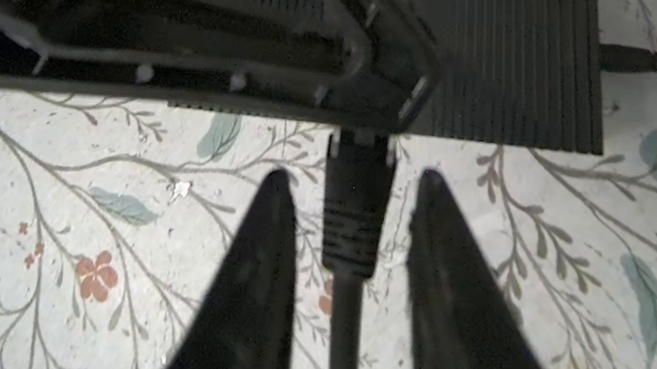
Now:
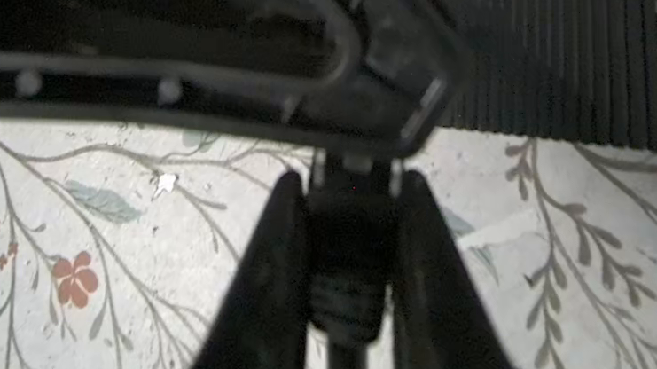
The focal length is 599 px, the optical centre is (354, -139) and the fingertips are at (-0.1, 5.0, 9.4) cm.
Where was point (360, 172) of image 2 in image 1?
[366, 145]
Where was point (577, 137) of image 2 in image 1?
[535, 144]
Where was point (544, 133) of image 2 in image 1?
[508, 140]
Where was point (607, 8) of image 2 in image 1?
[560, 37]
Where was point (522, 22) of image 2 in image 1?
[491, 47]
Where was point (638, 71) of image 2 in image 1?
[584, 90]
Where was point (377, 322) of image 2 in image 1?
[373, 262]
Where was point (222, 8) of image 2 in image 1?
[268, 26]
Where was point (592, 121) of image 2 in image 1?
[547, 130]
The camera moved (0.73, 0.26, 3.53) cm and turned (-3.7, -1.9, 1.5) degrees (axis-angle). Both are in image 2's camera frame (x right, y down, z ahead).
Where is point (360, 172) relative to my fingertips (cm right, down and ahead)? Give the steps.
In image 1: (366, 145)
Lens distortion: small
Corrected for the turn = (366, 145) rotated by (3.7, 1.9, -1.5) degrees = (392, 99)
Parallax in y = 99 - 172 = -73 px
Pixels from centre = 99 - (-139) = 238 px
Depth = (focal length * move down - pixels from centre * move ahead) / parallax = (599 * 0.26 - 238 * 3.53) / (-73) = (155.74 - 840.14) / (-73) = -684.4 / (-73) = 9.4 cm
Right of the camera ≈ 0.1 cm
Down from the camera ≈ 4.6 cm
Offset = (right, down, depth) - fingertips = (0.1, 4.6, 9.4) - (-0.1, 5.0, 9.4) = (0.2, -0.4, 0.0) cm
Between the fingers? yes
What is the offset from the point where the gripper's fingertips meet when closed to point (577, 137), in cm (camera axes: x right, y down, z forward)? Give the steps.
In image 1: (535, 144)
Lens distortion: small, but non-square pixels can throw off triangulation
Estimated depth ≈ 14.7 cm
Right of the camera ≈ 5.5 cm
Down from the camera ≈ 6.4 cm
Offset = (right, down, depth) - fingertips = (5.5, 6.4, 14.7) - (-0.1, 5.0, 9.4) = (5.6, 1.4, 5.3) cm
Between the fingers? no
